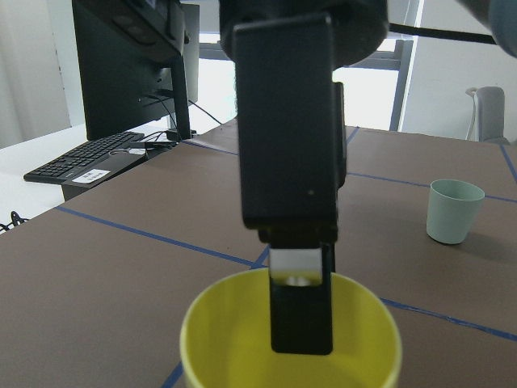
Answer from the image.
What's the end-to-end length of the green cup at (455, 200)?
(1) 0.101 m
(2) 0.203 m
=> 1
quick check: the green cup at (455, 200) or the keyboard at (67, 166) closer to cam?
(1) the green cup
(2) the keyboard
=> 1
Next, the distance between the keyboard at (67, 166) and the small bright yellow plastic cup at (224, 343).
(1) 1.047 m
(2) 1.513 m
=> 1
